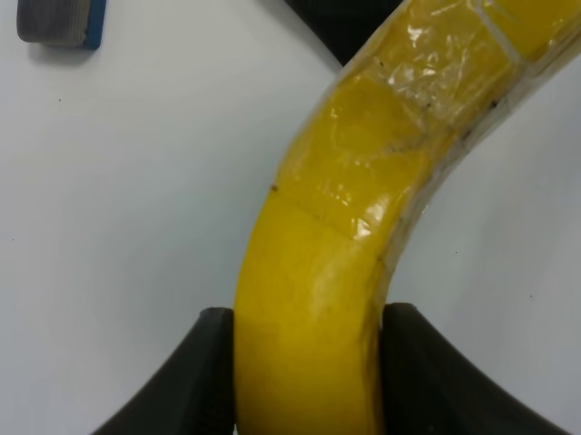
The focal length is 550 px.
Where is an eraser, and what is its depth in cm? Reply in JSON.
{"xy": [57, 23], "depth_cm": 36.5}
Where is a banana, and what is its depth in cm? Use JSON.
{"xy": [437, 74], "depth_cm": 9.6}
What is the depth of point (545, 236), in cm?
28.4
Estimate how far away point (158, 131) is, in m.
0.365
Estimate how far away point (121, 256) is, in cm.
37.7
